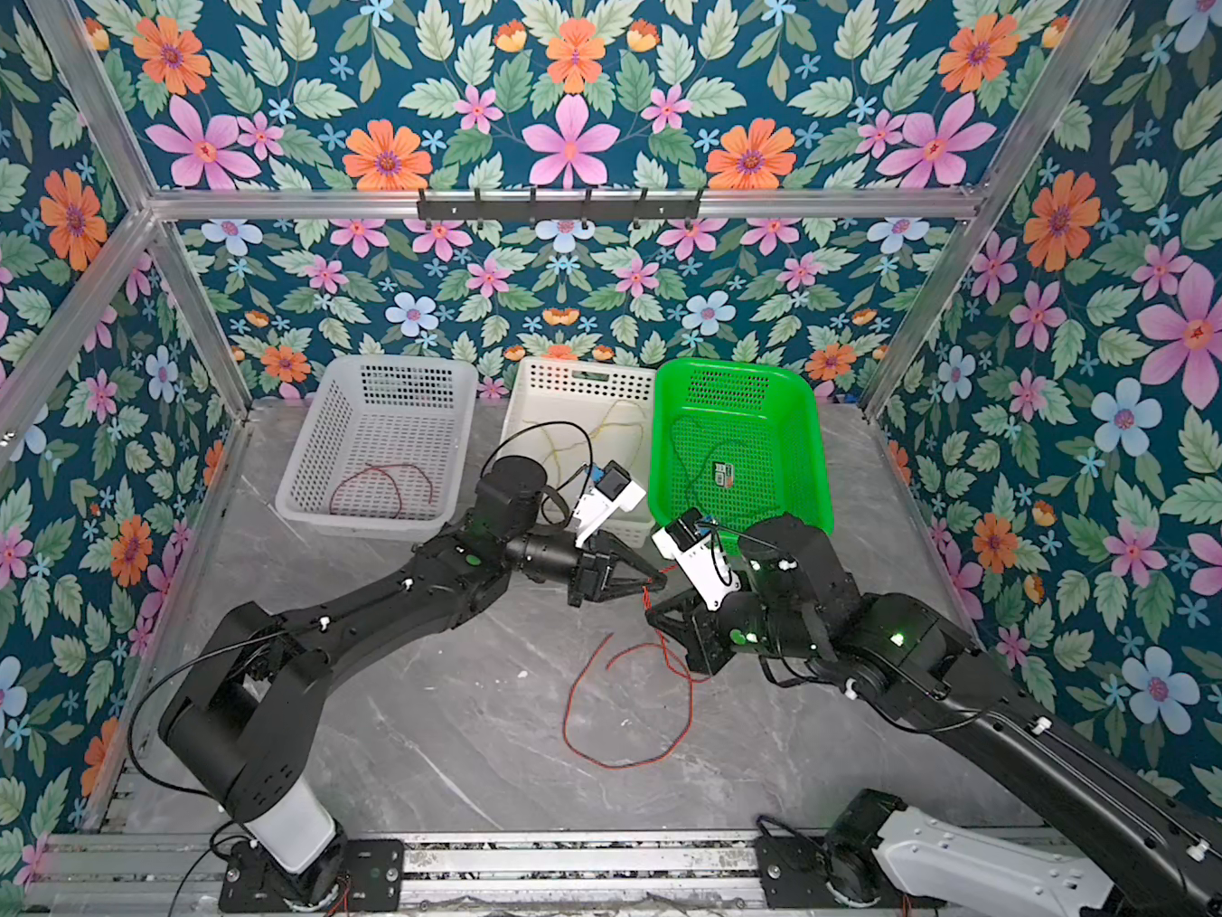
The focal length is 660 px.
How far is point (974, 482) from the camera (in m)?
1.001
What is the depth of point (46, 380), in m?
0.737
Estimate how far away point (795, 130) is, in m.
0.880
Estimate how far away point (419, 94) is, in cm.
83.9
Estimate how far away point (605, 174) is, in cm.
92.9
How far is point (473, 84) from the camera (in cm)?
83.0
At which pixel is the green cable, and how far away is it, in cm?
(690, 477), 110.5 cm
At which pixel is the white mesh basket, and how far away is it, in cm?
(385, 442), 115.6 cm
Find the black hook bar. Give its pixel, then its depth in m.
(477, 210), 0.934 m
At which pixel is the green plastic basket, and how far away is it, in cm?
(741, 443), 115.8 cm
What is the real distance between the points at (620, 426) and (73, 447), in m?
0.817
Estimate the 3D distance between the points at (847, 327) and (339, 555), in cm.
92.8
